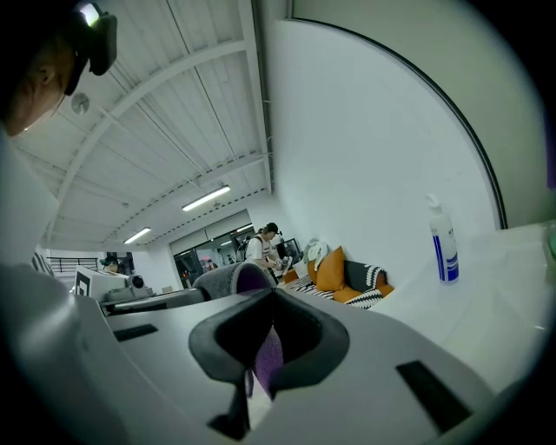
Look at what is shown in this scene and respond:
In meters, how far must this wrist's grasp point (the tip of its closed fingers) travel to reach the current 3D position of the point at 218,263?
4.276

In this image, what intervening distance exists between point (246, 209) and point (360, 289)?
3.655m

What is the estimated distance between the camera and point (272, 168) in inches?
114.93

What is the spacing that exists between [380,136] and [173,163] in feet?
8.401

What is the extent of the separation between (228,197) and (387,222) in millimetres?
3737

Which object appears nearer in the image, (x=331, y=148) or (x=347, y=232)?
(x=331, y=148)

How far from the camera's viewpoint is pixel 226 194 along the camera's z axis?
11.135 feet

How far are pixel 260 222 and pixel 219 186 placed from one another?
5.044 feet

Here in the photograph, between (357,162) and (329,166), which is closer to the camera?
(357,162)

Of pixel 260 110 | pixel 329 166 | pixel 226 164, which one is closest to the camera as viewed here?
pixel 329 166

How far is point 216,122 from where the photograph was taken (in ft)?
4.686

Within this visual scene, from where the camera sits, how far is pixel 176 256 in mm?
3861

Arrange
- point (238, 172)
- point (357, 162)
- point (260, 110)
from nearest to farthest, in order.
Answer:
point (357, 162)
point (260, 110)
point (238, 172)

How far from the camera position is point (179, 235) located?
387.1 centimetres

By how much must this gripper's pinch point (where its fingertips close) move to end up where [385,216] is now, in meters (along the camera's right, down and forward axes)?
(0.568, -0.098, 0.447)

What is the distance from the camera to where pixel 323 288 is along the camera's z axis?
47.18 inches

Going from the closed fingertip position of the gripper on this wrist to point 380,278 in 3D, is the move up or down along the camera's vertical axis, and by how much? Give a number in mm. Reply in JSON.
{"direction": "down", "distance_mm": 278}

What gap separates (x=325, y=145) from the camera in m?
0.800

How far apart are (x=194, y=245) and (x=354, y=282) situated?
441.2cm

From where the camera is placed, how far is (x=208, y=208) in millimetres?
3783

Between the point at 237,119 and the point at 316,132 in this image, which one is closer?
the point at 316,132

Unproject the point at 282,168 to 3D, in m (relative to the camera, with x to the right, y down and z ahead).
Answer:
(0.128, -0.968, 2.098)

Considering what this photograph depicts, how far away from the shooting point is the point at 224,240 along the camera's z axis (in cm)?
394.6

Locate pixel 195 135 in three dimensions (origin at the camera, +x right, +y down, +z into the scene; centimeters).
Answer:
(-111.4, -127.5, 146.5)

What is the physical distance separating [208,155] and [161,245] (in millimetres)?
3972

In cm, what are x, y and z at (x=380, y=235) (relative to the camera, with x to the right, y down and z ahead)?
(60.0, 5.8, 62.6)

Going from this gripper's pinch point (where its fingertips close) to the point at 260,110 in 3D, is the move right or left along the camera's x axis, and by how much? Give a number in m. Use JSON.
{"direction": "left", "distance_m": 0.181}
